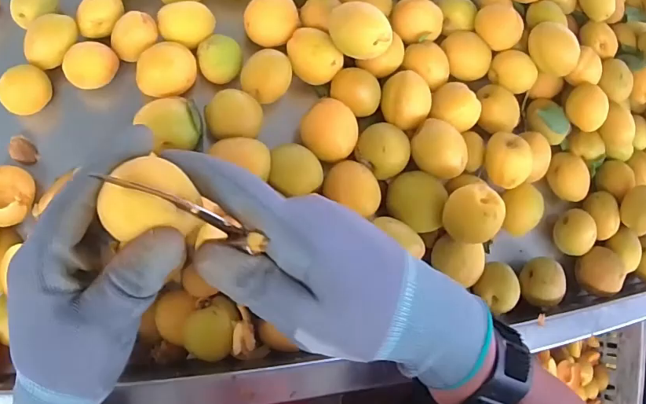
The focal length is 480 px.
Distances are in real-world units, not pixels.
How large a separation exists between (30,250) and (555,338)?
1.265ft

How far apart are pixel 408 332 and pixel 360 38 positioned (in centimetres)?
22.8

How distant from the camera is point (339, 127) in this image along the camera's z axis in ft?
1.213

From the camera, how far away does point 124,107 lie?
0.379m

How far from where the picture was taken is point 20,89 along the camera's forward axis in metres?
0.322

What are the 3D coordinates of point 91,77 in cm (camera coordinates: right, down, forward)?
(-17.5, -10.2, 33.7)

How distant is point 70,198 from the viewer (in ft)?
0.634

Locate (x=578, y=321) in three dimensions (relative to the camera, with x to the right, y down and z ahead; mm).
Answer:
(230, 97, 377)

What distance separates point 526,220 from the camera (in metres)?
0.399

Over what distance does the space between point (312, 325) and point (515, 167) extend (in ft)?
0.823

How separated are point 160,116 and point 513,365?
0.285 metres

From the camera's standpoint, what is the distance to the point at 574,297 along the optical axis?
0.438 m

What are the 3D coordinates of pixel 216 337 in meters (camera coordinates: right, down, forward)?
(-0.072, 0.092, 0.314)

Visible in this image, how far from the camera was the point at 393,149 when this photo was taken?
37.3cm

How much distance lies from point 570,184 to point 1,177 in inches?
19.46

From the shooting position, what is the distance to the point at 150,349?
0.339 meters

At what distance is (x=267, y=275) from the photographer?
208mm

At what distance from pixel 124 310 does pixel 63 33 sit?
0.264m
